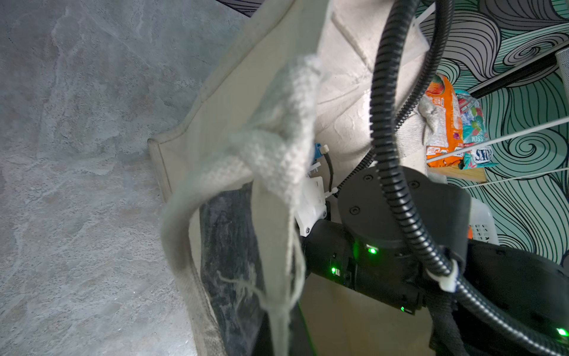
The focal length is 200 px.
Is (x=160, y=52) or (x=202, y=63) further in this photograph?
(x=202, y=63)

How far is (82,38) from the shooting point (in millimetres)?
268

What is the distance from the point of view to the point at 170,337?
250 mm

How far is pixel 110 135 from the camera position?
26.1cm

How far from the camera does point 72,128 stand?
0.24 meters

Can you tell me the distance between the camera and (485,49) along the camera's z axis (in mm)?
577

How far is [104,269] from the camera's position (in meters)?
0.23

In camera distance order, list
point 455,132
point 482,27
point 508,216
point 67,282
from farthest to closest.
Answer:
point 508,216, point 482,27, point 455,132, point 67,282

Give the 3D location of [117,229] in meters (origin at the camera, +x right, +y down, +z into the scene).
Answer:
(-0.201, 0.054, 0.245)

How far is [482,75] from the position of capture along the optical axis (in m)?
0.67

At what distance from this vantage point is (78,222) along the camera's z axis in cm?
23.0

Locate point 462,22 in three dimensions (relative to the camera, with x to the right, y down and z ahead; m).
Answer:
(0.465, -0.379, 0.507)

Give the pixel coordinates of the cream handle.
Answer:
(277, 147)

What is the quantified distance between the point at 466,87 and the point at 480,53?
156mm

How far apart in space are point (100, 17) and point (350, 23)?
0.37 m

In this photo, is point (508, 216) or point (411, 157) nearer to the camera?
point (411, 157)

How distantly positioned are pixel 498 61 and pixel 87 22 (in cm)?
101.1

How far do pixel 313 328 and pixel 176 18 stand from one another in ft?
1.58
